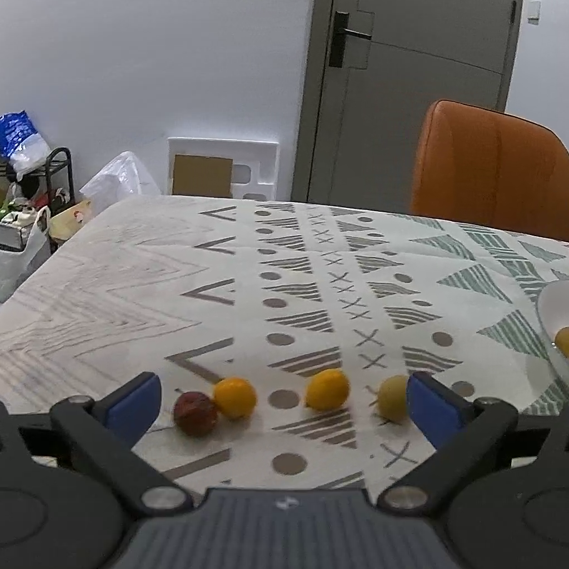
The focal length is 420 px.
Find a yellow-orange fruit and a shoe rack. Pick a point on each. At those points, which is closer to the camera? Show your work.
Yellow-orange fruit: at (327, 390), depth ≈ 23.3 cm
Shoe rack: at (12, 197), depth ≈ 149.2 cm
Depths: 23.3 < 149.2
Closer: yellow-orange fruit
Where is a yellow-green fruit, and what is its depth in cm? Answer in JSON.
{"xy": [393, 397], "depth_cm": 23.0}
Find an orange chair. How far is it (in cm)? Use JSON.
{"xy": [501, 169], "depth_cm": 76.9}
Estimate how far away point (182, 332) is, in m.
0.277
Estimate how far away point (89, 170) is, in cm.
164.5
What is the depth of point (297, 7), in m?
1.350
